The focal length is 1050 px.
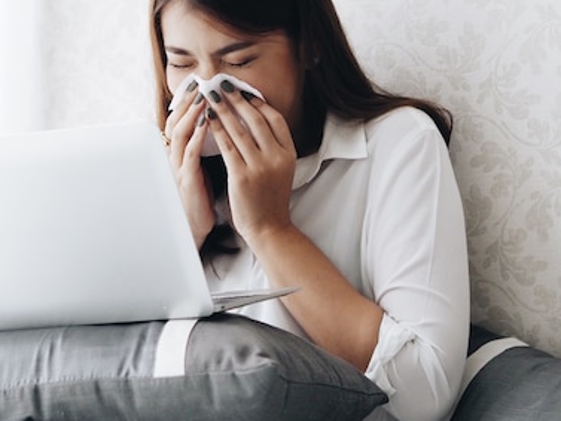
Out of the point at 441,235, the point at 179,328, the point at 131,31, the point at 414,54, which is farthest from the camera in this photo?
the point at 131,31

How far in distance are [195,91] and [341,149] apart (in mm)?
223

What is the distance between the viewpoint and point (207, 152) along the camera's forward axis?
1550mm

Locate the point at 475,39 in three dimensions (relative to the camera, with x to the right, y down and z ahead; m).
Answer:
(0.28, -0.25, 1.52)

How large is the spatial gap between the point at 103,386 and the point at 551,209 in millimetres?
698

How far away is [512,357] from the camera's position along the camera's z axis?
1.36m

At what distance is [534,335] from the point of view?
4.86 ft

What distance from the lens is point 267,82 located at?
1480 mm

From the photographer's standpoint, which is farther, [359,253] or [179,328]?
[359,253]

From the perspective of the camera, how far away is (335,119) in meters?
1.52

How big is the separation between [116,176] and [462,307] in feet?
1.68

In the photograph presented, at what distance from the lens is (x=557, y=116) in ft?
4.74

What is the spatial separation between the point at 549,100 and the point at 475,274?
0.91 ft

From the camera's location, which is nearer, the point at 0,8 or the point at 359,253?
the point at 359,253

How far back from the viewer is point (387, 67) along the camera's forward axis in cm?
164

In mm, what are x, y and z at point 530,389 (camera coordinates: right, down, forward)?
(298, 212, 1276)

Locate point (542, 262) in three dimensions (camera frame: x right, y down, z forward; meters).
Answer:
(0.36, 0.07, 1.47)

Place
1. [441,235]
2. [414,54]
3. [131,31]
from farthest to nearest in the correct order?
[131,31] → [414,54] → [441,235]

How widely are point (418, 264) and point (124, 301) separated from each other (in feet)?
1.33

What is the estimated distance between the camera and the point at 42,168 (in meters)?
1.07

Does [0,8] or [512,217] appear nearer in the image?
[512,217]

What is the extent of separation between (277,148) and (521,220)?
0.36 metres

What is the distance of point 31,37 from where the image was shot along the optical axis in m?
2.07
